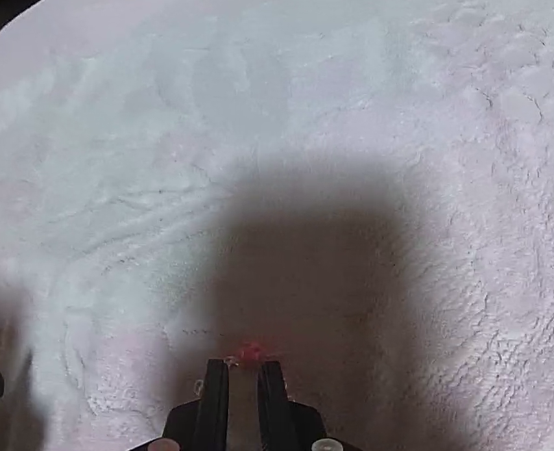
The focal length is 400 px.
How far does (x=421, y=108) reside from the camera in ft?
0.586

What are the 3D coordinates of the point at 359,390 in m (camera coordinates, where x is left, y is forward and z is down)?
(-0.030, 0.128, 0.056)

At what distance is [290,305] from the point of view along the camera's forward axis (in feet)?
0.503

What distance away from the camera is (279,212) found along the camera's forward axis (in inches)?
6.97

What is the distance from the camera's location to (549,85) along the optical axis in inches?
6.28

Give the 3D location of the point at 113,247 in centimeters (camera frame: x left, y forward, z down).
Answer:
(9.0, 20.7, 1.1)

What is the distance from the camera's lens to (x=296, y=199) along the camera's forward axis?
177mm

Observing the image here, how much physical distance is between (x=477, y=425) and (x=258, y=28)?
27.6cm

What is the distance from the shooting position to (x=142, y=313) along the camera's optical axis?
6.93 inches

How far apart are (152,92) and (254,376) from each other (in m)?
0.229

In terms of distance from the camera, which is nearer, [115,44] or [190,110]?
[190,110]

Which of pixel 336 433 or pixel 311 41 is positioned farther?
pixel 311 41

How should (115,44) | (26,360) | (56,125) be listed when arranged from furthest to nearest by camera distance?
(115,44)
(56,125)
(26,360)

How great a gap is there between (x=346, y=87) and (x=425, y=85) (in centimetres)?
4.2

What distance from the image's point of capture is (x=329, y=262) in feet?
0.515

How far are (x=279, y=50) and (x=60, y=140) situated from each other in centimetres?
21.1

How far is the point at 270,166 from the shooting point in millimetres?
193
